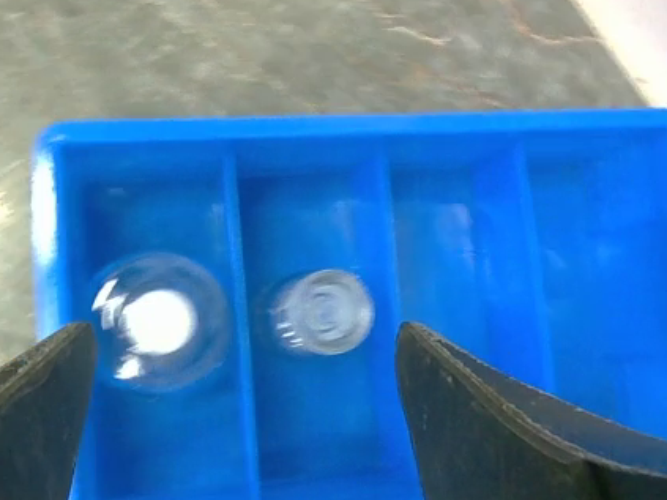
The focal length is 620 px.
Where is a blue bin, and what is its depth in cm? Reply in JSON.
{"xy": [579, 253], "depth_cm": 40.6}
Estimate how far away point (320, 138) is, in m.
0.30
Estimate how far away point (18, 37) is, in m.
0.37
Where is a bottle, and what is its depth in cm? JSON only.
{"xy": [324, 309], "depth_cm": 28.0}
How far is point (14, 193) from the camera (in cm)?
35.4
